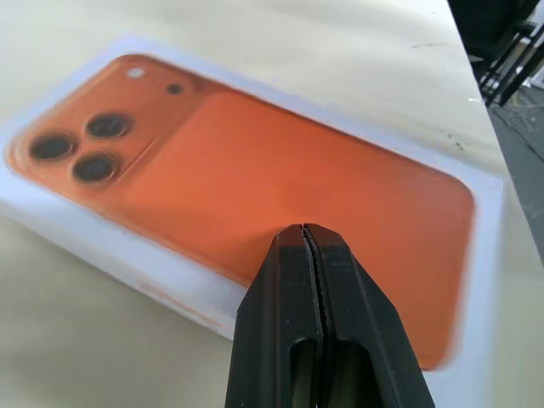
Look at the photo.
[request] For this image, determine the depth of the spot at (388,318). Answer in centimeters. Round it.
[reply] 6 centimeters
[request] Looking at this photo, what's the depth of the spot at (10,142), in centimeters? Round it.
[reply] 12 centimeters
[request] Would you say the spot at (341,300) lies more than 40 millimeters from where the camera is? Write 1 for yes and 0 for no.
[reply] 1
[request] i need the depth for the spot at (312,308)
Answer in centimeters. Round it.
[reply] 6 centimeters
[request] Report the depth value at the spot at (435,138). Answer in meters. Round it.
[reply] 0.22 meters
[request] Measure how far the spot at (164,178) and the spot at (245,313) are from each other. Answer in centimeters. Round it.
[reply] 6 centimeters
